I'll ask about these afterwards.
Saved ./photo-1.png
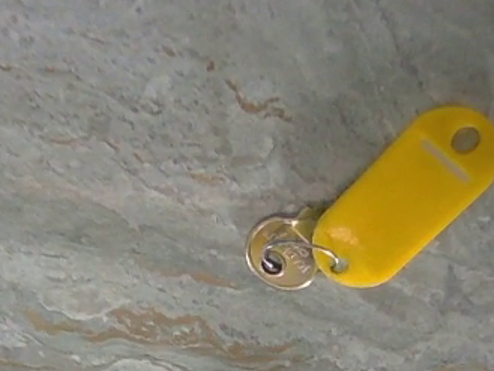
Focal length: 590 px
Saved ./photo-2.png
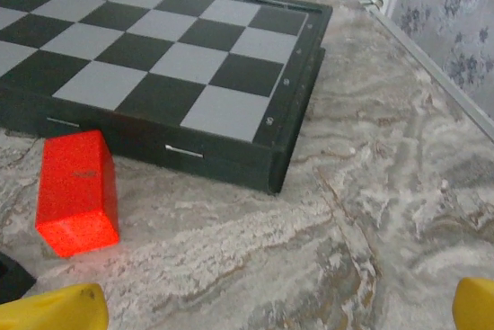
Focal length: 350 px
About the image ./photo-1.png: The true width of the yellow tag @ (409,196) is 0.9 inches.
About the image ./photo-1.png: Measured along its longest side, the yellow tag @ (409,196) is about 1.9 inches.
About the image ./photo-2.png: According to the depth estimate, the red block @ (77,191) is 6.7 inches from the camera.
